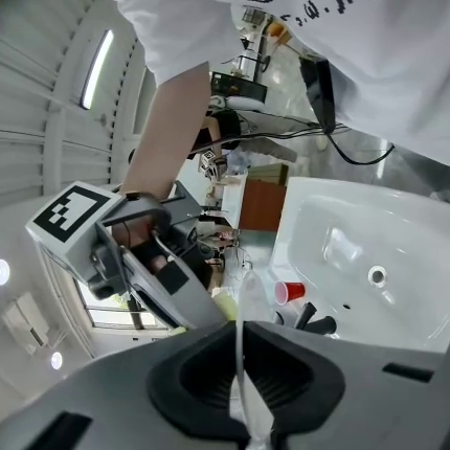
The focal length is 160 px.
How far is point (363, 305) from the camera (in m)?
0.331
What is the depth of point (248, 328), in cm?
9.5
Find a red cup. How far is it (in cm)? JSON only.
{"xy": [287, 292], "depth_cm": 43.0}
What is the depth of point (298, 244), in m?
0.534
